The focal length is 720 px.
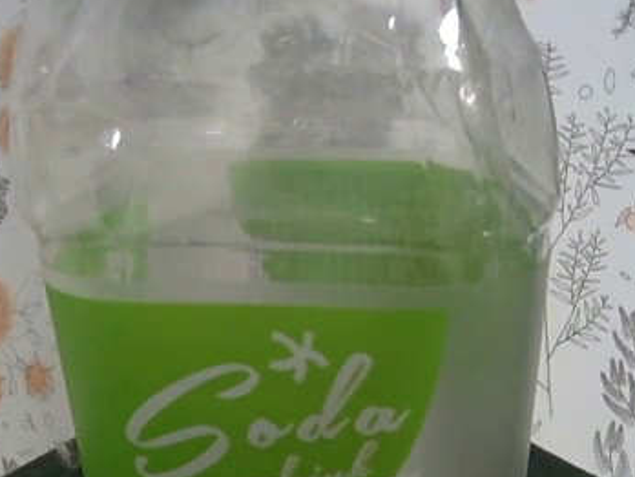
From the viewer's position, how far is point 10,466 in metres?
0.373

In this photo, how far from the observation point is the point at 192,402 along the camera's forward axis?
0.068 meters

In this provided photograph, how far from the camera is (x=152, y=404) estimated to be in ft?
0.226

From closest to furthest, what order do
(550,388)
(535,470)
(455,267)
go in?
1. (455,267)
2. (535,470)
3. (550,388)

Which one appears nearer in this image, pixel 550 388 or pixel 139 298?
pixel 139 298

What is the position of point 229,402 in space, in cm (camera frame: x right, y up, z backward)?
(-0.9, -1.6, -6.8)

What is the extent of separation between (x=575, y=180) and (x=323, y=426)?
28.8cm

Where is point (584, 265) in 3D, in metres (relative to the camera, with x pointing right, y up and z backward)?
(0.119, -0.013, -0.320)

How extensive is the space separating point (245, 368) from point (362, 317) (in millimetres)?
12

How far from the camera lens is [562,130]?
13.10 inches

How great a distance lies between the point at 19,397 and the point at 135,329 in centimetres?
35.3

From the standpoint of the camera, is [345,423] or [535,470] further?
[535,470]

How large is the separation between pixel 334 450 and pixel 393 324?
0.014 m

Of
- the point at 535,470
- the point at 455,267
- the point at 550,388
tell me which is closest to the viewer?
the point at 455,267

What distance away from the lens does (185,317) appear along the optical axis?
0.066 meters

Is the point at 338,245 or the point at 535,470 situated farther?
the point at 535,470

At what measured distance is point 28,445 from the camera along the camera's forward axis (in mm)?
373

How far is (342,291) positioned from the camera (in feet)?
0.210

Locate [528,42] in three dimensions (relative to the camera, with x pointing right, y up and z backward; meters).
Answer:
(0.098, 0.090, -0.343)

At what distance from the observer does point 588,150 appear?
328mm

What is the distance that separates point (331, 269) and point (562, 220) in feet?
0.932

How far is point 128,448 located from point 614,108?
12.19 inches

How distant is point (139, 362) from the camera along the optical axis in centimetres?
6.8
